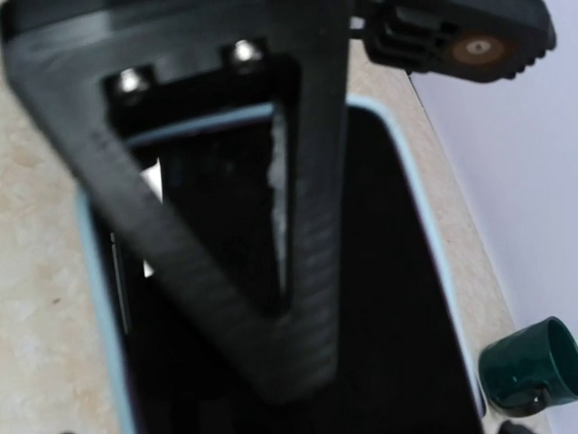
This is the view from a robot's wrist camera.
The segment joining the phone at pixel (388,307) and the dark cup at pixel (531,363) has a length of 38.2cm.
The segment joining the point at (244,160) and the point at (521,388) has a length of 42.2cm.
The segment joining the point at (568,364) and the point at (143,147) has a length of 50.1cm.
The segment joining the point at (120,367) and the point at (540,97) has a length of 67.3cm.
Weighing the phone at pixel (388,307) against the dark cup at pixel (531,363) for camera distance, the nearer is the phone.
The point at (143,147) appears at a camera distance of 8.9cm.
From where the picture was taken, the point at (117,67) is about 7.2cm away.
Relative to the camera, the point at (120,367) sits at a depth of 8.1cm.
